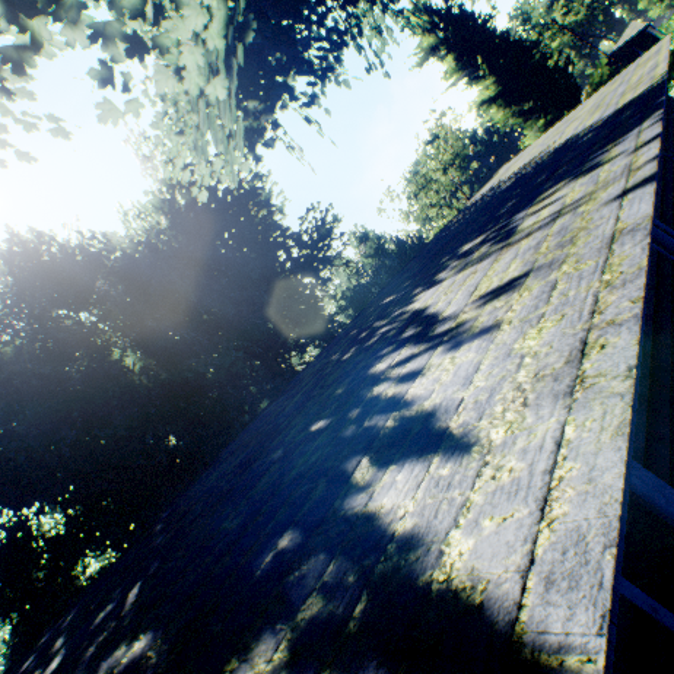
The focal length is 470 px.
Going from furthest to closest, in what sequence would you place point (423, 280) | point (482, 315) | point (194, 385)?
point (194, 385), point (423, 280), point (482, 315)

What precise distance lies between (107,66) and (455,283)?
444 cm

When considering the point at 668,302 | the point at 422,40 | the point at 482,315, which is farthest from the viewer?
the point at 422,40

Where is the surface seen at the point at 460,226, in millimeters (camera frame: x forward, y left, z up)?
(10693, -2916, 2585)

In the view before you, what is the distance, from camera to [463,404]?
2392 mm

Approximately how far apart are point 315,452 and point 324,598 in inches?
72.8

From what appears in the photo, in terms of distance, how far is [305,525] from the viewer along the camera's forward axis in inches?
103

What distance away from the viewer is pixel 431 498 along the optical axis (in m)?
1.88

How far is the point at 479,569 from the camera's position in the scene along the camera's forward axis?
135 centimetres

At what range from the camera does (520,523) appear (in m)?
1.38

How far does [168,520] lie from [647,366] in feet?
18.8

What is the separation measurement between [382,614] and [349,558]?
473 millimetres

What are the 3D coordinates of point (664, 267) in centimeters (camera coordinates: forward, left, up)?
(554, -417, 88)

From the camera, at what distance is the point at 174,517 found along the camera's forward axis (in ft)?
19.7

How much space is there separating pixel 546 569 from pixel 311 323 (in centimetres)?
2790

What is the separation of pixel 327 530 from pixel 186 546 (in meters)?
2.46

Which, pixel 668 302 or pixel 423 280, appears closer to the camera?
pixel 668 302

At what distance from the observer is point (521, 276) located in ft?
11.7

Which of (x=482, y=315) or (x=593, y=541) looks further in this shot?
(x=482, y=315)

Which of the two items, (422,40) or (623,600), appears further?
(422,40)

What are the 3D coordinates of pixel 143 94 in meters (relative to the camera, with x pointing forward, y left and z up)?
(11.42, 4.47, 5.69)

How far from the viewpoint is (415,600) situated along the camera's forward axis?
57.3 inches

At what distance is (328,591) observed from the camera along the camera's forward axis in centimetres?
188
